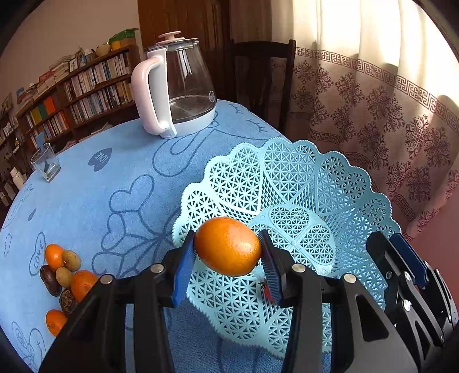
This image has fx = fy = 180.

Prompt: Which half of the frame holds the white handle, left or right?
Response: left

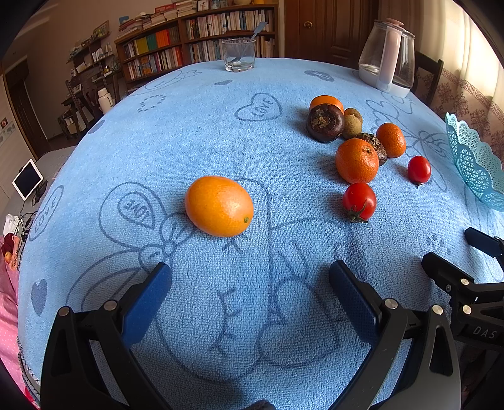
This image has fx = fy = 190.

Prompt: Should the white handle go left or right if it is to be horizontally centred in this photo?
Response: left

